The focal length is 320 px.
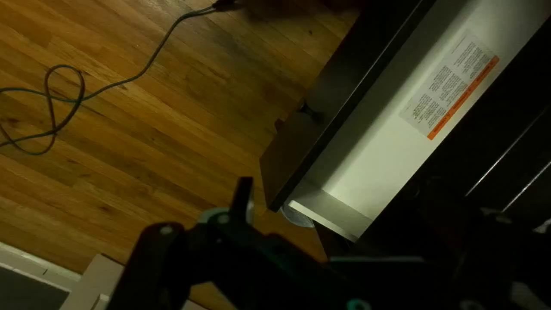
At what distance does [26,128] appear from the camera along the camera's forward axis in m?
1.309

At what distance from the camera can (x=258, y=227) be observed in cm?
162.1

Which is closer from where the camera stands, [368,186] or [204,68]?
[368,186]

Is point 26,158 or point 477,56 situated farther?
point 26,158

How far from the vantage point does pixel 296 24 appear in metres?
1.295

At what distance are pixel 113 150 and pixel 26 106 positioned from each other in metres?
0.361

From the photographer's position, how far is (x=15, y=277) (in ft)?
4.730

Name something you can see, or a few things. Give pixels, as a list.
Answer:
- cable (152, 58)

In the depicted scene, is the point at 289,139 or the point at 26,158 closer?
the point at 289,139

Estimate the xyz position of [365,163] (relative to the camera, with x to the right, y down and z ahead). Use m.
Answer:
(0.190, 0.015, 0.682)

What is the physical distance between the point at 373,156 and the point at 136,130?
1.067m

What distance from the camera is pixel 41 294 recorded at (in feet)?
4.747

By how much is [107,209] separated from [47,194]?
0.842ft

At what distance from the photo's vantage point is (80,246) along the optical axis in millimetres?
1540

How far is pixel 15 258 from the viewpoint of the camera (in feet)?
4.887

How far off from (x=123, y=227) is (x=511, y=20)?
162.9 centimetres

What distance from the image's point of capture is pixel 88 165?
1394 millimetres

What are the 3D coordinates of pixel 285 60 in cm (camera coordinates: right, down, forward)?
(3.6, -40.6, 133.9)
